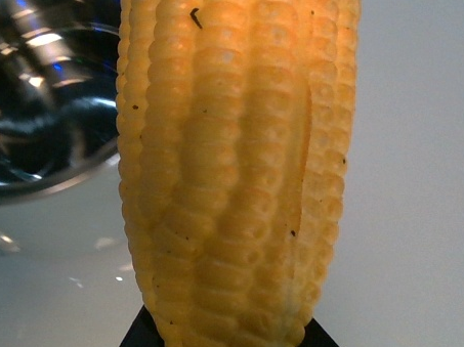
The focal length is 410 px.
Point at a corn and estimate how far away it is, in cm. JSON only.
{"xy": [237, 63], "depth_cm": 6.6}
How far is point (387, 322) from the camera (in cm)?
31.8
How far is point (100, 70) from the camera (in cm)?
38.9
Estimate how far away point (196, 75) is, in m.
0.067
